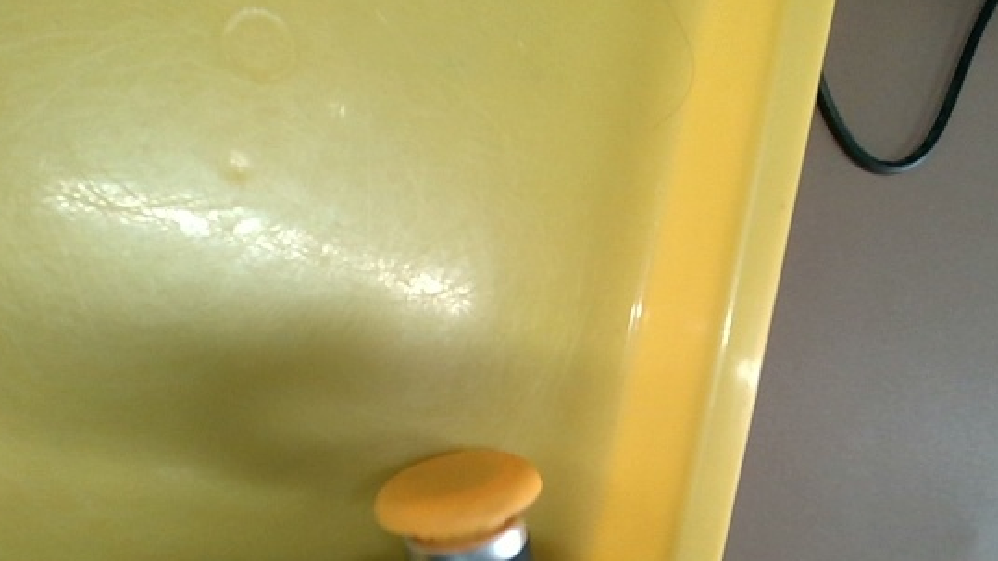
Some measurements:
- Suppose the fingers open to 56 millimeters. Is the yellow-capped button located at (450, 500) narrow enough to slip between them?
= yes
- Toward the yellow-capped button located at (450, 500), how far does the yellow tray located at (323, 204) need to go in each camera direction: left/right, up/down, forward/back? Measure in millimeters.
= 32 right, then 69 down, then 11 back
